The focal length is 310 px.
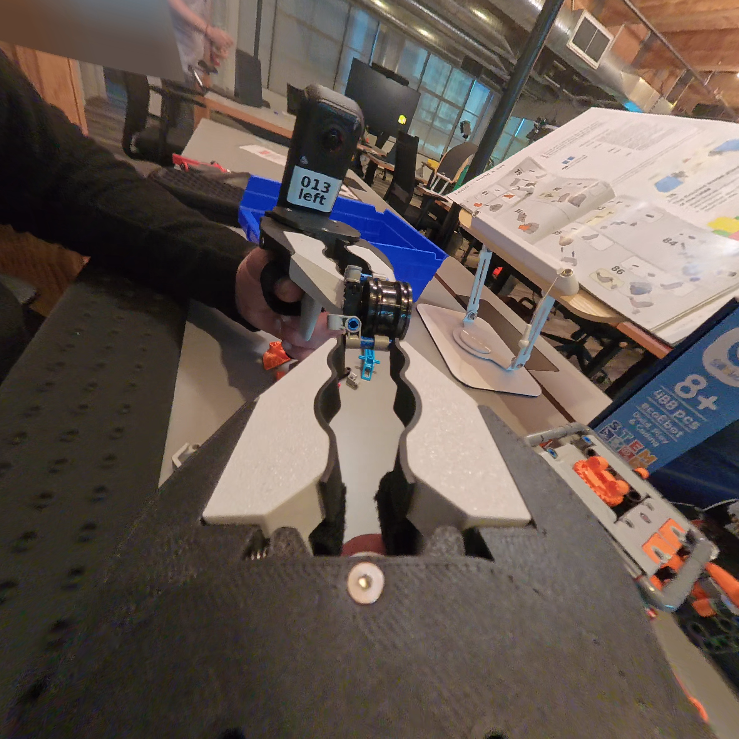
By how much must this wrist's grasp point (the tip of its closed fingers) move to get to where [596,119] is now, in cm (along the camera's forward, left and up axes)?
(35.6, -37.2, 39.5)

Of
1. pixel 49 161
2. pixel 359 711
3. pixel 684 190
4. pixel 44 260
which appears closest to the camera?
pixel 359 711

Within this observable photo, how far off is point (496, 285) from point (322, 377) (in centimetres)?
285.3

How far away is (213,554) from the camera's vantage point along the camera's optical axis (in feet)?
0.185

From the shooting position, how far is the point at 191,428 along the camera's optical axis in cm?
24.9

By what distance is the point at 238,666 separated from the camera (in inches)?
1.61

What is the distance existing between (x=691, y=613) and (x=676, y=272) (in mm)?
292

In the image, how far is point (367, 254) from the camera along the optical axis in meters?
0.231

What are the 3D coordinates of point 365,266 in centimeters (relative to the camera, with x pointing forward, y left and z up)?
(21.0, 0.2, 7.0)

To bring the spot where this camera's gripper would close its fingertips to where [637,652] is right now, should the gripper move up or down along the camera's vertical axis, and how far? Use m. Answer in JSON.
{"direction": "down", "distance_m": 0.057}

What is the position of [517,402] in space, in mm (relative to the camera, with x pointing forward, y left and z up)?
(447, -214, -48)

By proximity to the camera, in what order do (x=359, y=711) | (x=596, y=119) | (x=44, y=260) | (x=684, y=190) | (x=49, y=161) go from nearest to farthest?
(x=359, y=711) < (x=49, y=161) < (x=684, y=190) < (x=596, y=119) < (x=44, y=260)

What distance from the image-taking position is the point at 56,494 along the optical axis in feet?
0.566

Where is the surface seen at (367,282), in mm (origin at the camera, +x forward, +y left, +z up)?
(146, 1, 41)

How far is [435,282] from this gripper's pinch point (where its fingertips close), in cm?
61.9

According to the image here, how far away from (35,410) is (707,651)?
0.438 m

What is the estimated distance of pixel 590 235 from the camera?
14.52 inches

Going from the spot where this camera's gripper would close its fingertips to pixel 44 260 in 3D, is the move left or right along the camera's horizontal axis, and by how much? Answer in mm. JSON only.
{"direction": "left", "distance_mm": 584}

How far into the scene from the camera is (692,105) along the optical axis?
15.865 feet

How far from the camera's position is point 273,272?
20.6 centimetres

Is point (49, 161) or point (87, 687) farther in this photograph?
point (49, 161)

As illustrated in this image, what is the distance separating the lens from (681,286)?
0.297 m

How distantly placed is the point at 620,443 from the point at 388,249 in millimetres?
368

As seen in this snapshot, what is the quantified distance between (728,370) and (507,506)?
31.0 cm

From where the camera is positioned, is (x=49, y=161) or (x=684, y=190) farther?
(x=684, y=190)

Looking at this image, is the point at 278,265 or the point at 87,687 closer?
the point at 87,687

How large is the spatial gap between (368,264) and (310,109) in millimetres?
110
